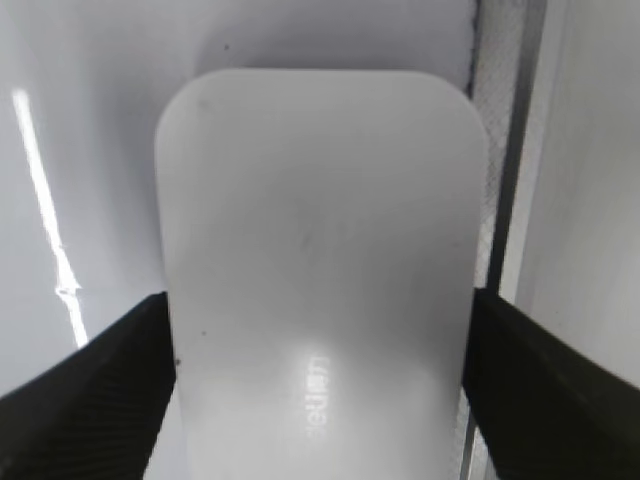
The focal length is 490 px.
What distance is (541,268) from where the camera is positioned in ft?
0.461

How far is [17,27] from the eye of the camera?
0.115 meters

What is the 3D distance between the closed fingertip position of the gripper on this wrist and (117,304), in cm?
6.3

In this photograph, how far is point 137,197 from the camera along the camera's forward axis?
13.0 centimetres

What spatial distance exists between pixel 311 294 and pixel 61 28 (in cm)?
8.5

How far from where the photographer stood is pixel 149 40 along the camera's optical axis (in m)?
0.115

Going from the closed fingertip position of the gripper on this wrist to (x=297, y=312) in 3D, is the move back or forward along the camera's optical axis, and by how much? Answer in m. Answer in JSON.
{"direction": "back", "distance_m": 0.021}

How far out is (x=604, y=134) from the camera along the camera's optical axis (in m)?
0.125

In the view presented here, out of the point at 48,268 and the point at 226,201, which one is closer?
the point at 226,201

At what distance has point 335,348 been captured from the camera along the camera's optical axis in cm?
10.3

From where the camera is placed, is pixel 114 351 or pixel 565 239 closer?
pixel 114 351

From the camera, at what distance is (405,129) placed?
8.9 cm

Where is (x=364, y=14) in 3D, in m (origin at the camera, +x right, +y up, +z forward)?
(0.009, 0.046, 0.110)

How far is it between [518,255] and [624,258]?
0.029 m

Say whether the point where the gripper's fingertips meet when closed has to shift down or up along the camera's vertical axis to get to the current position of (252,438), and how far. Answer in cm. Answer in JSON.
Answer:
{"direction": "down", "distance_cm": 2.4}

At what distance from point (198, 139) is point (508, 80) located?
73mm

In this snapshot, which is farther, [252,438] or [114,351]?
[252,438]

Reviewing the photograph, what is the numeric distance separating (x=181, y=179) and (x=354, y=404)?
6.0 cm

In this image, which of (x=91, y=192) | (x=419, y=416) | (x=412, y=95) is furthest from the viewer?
(x=91, y=192)

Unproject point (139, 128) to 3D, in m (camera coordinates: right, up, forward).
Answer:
(-0.046, 0.023, 0.123)

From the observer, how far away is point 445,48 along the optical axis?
0.113 metres

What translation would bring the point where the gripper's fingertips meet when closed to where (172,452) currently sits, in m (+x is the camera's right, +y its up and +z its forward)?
(-0.049, -0.052, 0.045)

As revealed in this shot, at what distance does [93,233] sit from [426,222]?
0.092m

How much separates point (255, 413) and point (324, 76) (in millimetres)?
73

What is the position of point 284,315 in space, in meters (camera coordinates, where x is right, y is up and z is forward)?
(-0.008, -0.019, 0.101)

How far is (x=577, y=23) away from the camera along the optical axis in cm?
11.5

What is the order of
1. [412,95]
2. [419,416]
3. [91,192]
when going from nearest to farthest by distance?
1. [412,95]
2. [419,416]
3. [91,192]
